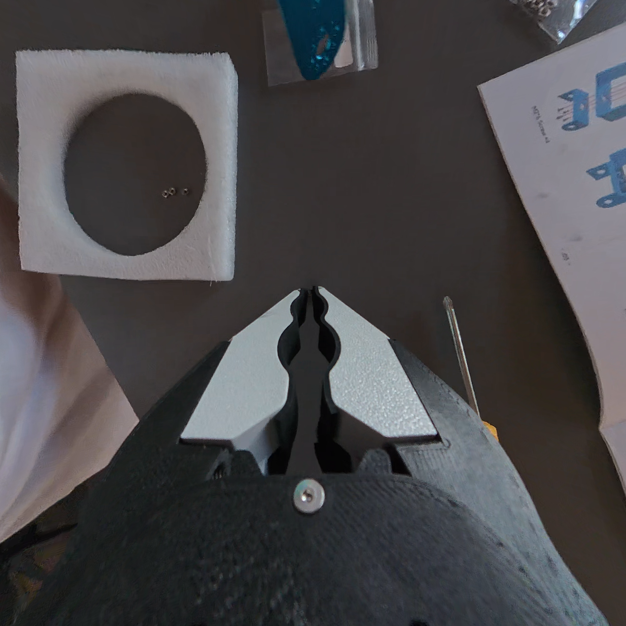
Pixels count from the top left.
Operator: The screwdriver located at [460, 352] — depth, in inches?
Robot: 5.8 inches.
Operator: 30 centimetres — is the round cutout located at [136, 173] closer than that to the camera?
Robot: Yes.
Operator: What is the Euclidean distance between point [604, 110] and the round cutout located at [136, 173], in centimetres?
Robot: I'd say 26.3 centimetres.
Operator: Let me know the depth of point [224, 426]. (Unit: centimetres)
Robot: About 6.7 centimetres from the camera.
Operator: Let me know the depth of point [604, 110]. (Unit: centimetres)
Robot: Approximately 14.2 centimetres.
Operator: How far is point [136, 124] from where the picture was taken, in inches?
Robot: The depth is 6.0 inches.
